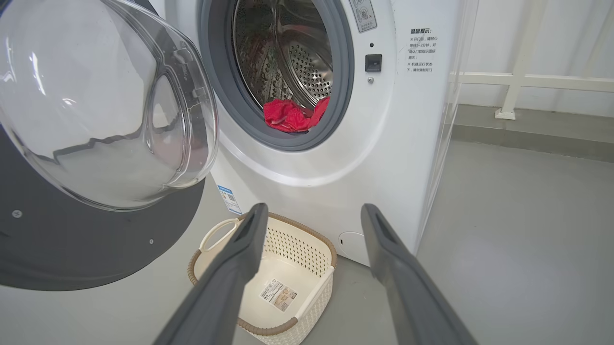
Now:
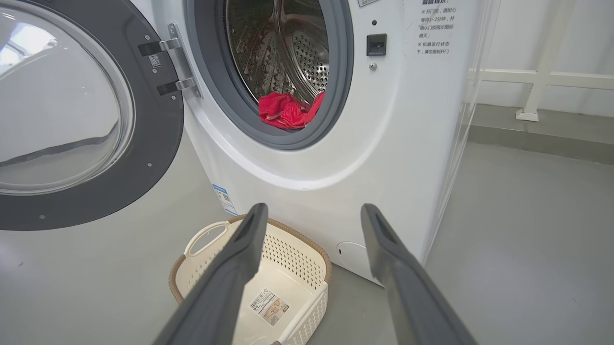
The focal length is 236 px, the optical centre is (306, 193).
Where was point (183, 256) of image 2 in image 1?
[199, 250]
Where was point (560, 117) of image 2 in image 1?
[535, 115]
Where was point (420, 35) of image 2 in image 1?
[409, 57]
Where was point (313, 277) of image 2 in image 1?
[318, 266]
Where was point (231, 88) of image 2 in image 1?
[238, 95]
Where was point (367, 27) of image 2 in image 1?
[366, 48]
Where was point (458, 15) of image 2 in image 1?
[439, 42]
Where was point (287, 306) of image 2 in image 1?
[295, 294]
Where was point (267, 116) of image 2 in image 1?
[272, 121]
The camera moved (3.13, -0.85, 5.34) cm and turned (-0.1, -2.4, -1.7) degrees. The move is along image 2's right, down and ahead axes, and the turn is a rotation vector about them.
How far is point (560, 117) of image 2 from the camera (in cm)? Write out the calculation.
Same point in image 1: (535, 115)
Lens distortion: too large to triangulate
Depth ≈ 90.3 cm
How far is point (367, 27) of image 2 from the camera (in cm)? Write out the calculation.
Same point in image 1: (366, 48)
Lens distortion: small
Corrected for the turn = (366, 48) rotated by (0.1, 2.4, 1.7) degrees = (381, 48)
Parallax in y = 48 − 27 = 21 px
Pixels from centre = 48 − 193 = -145 px
Depth = (focal length × move down − pixels from centre × move ahead) ÷ parallax = (236 × (-0.85) − (-145) × 5.34) ÷ 21 = (-200.6 − (-774.3)) ÷ 21 = 573.7 ÷ 21 = 27.3 cm
